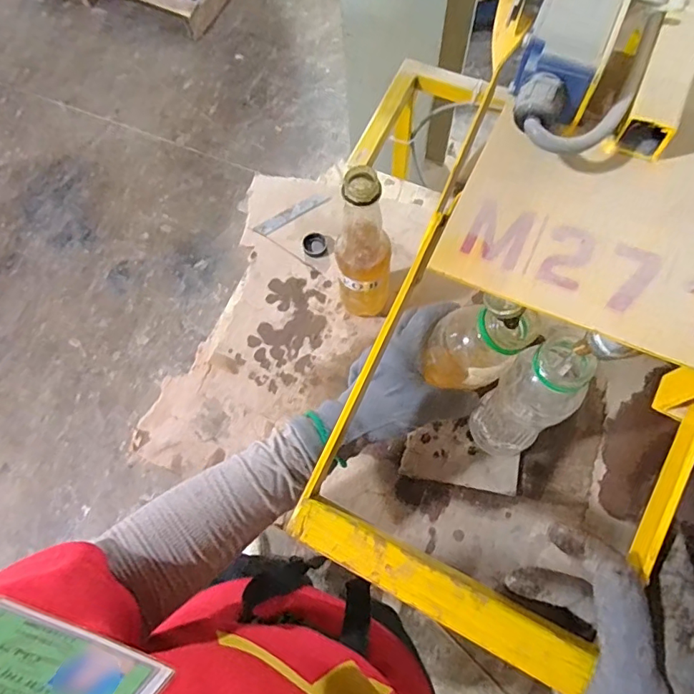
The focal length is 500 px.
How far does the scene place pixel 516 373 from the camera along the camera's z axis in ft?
1.288

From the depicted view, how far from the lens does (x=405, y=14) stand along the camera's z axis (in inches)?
34.83

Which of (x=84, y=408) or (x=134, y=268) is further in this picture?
(x=134, y=268)

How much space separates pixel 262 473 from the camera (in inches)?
14.10

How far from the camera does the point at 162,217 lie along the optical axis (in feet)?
5.221

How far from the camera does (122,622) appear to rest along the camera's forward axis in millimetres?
301

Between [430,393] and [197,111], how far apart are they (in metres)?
1.718

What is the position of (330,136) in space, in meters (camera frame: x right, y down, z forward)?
(-0.053, -0.696, 1.649)

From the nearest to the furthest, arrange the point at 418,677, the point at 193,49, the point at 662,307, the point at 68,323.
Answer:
the point at 662,307 < the point at 418,677 < the point at 68,323 < the point at 193,49

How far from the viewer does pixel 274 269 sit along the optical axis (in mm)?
612

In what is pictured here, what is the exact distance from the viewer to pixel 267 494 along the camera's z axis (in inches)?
14.08

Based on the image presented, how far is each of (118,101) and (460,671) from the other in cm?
200.5

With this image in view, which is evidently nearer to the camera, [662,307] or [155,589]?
[662,307]

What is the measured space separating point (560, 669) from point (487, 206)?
245mm

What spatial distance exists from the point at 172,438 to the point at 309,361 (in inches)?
6.62

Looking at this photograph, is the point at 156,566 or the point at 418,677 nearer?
the point at 156,566

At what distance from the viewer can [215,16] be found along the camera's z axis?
1850mm

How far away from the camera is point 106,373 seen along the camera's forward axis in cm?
140.9

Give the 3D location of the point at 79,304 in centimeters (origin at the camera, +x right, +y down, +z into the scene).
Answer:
(-79.7, -12.7, 148.6)

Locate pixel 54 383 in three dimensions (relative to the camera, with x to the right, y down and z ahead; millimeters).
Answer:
(-818, 101, 1397)

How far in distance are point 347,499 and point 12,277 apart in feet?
4.931

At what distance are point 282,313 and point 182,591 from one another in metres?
0.323

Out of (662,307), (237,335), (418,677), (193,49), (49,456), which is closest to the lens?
(662,307)
